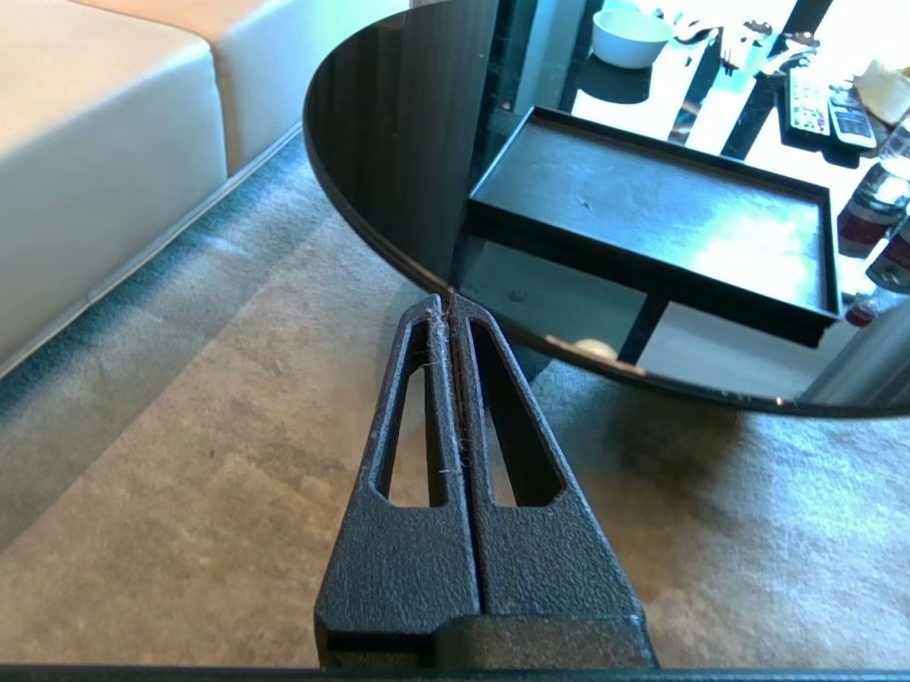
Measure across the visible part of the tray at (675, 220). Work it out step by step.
Actual size ≈ 36.1 cm
Opposite edges: (494, 160), (835, 273)
Apparent size = √((835 − 494)² + (273 − 160)²) = 359 px
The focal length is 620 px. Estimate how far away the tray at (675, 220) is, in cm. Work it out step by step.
Depth = focal length × actual size ÷ apparent size = 620 × 36.1 ÷ 359 = 62.3 cm
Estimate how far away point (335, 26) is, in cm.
131.8
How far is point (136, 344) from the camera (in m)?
1.08
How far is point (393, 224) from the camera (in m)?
0.62
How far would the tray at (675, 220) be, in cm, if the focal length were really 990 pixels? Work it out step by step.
Depth = focal length × actual size ÷ apparent size = 990 × 36.1 ÷ 359 = 99.6 cm
